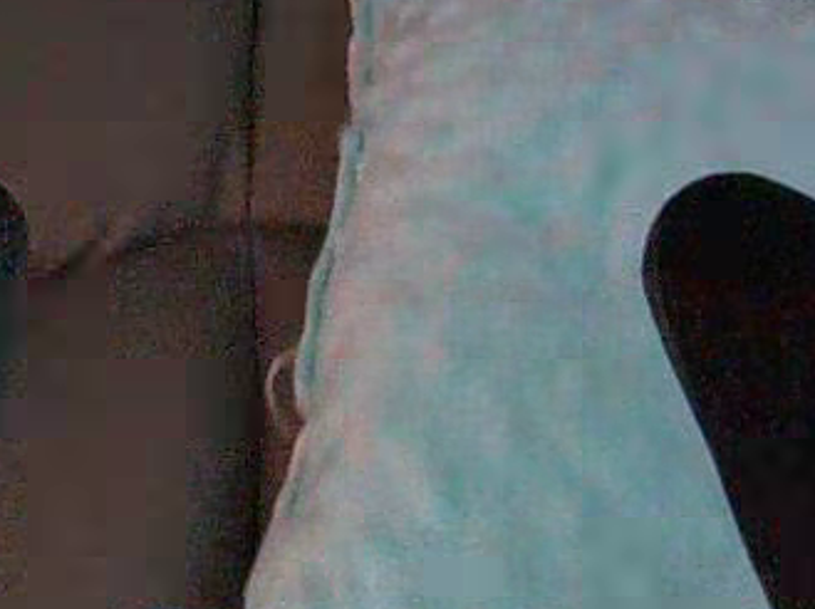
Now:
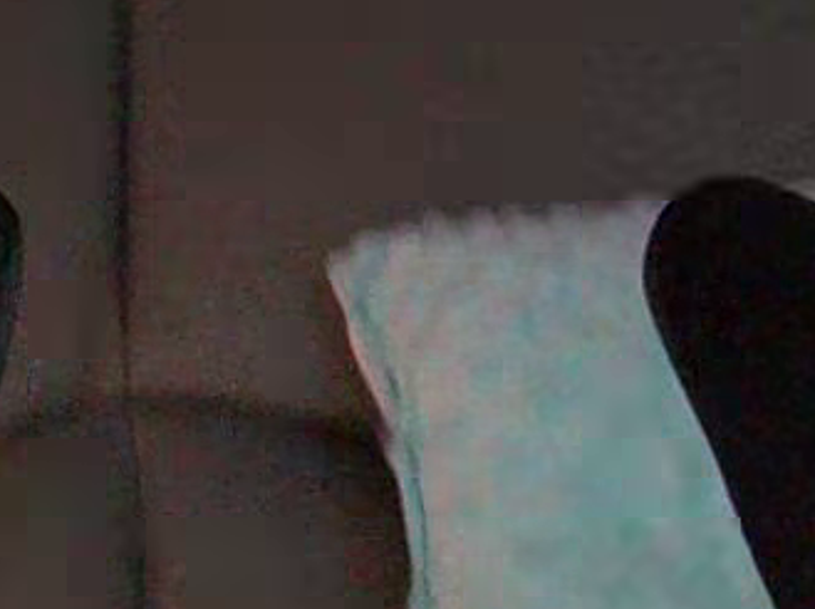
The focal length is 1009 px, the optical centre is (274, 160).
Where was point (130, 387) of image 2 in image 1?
[252, 210]
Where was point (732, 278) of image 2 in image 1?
on the gripper
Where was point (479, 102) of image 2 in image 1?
out of view
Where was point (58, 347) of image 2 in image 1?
[181, 169]
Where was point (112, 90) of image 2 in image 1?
out of view
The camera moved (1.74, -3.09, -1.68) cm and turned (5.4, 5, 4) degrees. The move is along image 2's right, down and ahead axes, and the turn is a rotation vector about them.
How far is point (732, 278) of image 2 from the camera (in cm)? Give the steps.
In image 1: it moves with the camera, so can't triangulate
Estimated depth ≈ 8.8 cm
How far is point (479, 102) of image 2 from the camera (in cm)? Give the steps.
In image 1: out of view, so can't triangulate
Estimated depth ≈ 44.3 cm
